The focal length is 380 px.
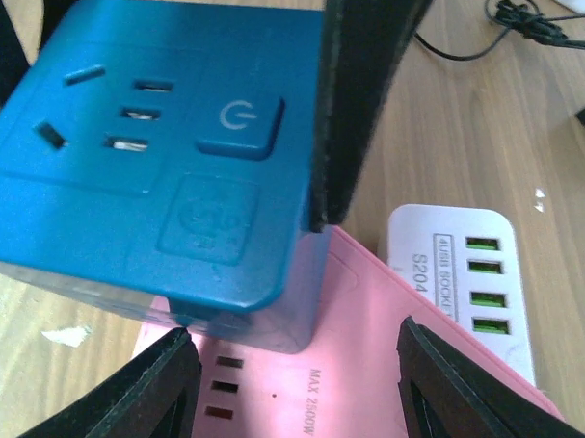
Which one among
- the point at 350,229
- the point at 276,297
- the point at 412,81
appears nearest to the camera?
the point at 276,297

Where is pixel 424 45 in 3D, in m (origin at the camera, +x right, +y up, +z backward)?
(0.086, 0.114, -0.244)

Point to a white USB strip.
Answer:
(469, 265)

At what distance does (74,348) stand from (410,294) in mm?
115

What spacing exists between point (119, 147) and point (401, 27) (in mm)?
48

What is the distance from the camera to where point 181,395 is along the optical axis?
0.08 metres

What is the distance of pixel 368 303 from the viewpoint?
0.12m

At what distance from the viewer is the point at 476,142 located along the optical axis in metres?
0.22

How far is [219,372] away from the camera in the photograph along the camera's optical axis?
0.10 meters

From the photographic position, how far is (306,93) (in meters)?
0.06

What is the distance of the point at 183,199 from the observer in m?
0.06

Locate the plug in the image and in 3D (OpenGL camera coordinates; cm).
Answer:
[151,149], at (-2.3, 1.1, -6.1)

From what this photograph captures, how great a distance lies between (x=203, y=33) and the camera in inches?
2.84

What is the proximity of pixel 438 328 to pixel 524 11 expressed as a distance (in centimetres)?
24.8

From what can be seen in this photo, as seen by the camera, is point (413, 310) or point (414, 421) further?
point (413, 310)

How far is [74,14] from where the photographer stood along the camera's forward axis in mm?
78

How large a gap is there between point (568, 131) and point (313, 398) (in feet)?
0.84

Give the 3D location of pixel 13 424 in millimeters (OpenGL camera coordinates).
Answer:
(-88, -65, -119)

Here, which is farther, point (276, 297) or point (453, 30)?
point (453, 30)

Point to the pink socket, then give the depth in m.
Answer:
(373, 361), 0.107 m
